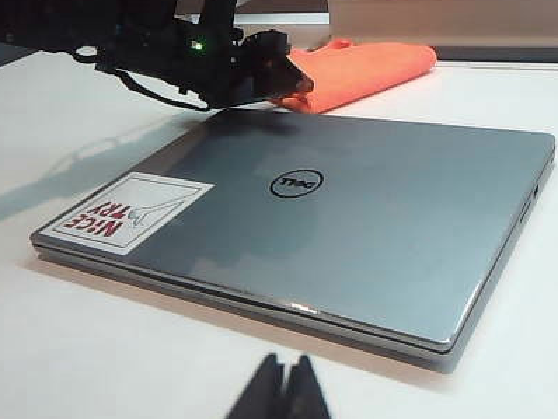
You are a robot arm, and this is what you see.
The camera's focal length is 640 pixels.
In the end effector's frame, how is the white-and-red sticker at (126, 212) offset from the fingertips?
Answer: 158 millimetres left / 210 millimetres down / 300 millimetres forward
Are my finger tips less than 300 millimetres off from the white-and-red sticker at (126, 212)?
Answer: no
